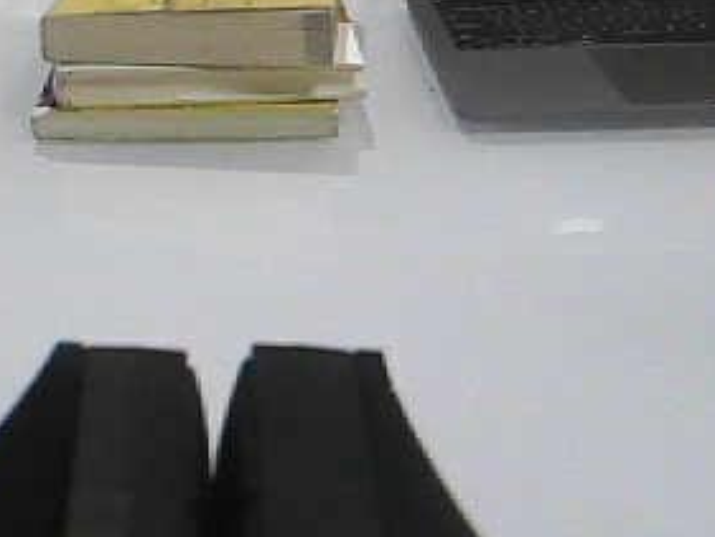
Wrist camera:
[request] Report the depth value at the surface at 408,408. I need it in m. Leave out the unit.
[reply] 0.430
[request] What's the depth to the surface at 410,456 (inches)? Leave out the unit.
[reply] 4.0
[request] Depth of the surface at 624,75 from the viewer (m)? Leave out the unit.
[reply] 0.679
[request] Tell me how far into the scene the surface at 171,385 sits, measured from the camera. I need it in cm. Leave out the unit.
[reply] 11.1
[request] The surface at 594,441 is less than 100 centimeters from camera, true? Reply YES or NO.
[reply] YES.
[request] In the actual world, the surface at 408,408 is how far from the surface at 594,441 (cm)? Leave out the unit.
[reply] 6.0
